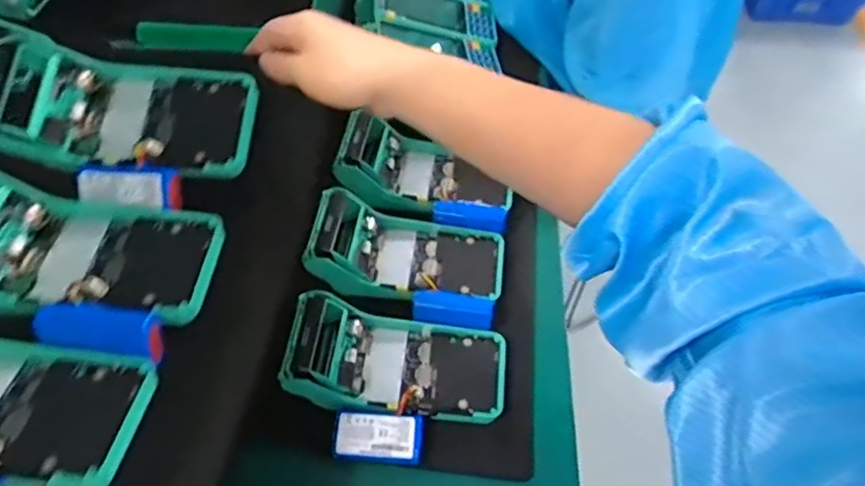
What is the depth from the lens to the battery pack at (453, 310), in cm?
51.1
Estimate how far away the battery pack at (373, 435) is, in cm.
45.4
